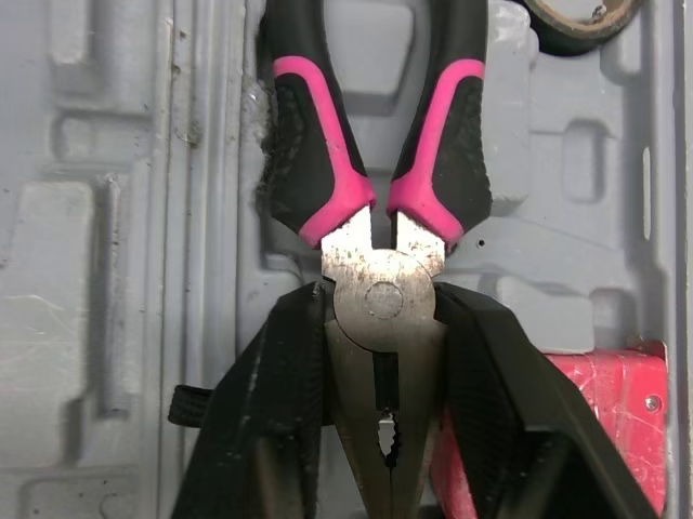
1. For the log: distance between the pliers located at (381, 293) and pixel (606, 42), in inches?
3.9 in
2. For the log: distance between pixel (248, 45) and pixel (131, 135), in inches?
1.5 in
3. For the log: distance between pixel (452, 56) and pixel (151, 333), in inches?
3.6 in
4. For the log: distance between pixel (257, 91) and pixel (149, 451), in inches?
3.3 in
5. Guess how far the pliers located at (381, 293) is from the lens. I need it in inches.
3.5 in
